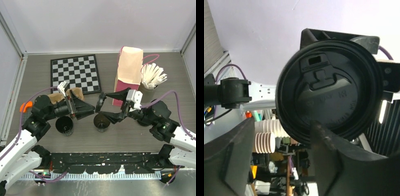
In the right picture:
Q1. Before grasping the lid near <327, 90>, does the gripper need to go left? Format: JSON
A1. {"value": false}

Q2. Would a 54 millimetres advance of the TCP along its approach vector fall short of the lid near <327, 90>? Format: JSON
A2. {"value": false}

